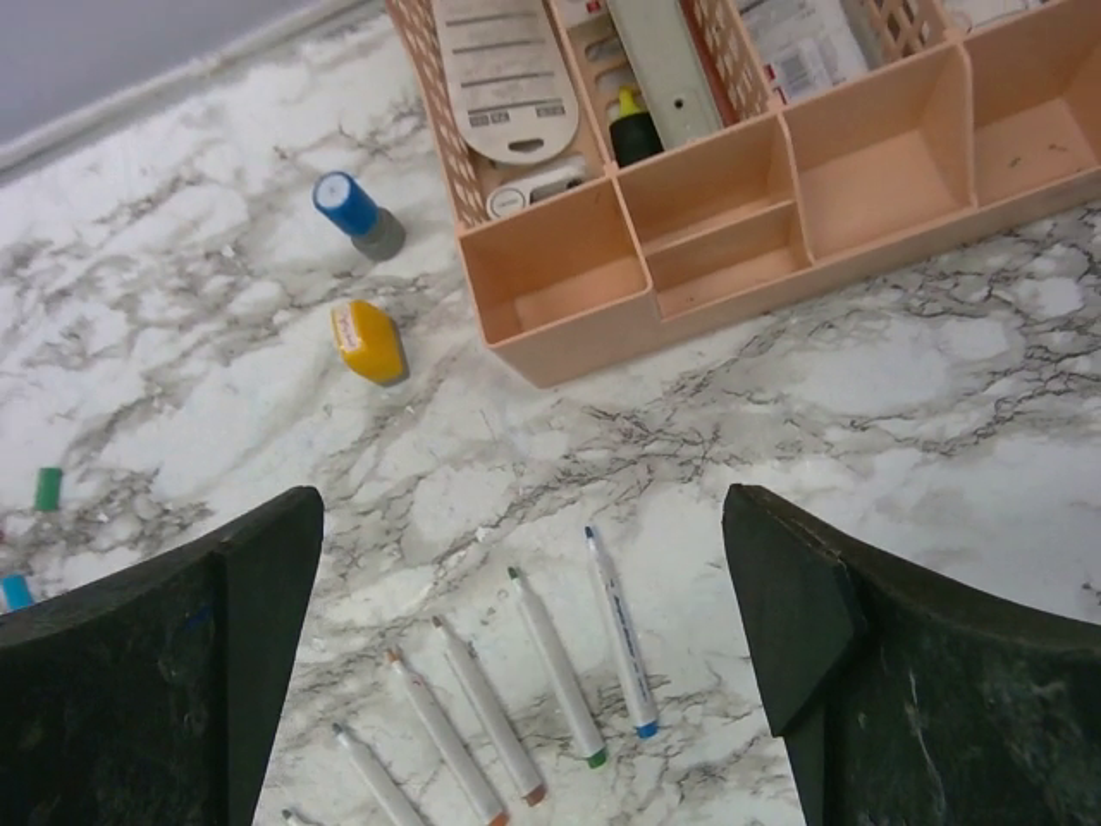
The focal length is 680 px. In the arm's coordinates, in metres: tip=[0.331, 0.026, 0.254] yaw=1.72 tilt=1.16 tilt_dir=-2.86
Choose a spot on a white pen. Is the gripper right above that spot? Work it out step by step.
White pen: pixel (537, 620)
Spot straight below the gripper: (657, 554)
Offset right in the picture ≈ -0.066 m
Offset up in the picture ≈ -0.035 m
Picture right, in the arm's axes = (cos(yaw), sin(yaw)) = (cos(1.72), sin(1.72)) = (-0.149, 0.989)
Picture up, in the arm's axes = (-sin(yaw), cos(yaw)) = (-0.989, -0.149)
Move = offset right × picture right + offset up × picture up = -0.066 × (-0.149, 0.989) + (-0.035) × (-0.989, -0.149) = (0.044, -0.060) m
Goal = tip + move = (0.331, 0.026) + (0.044, -0.060) = (0.375, -0.034) m
Length of the move = √(0.044² + (-0.060)²) = 0.074 m
Lined up (within 0.02 m)? 0.074 ≥ 0.02, so no
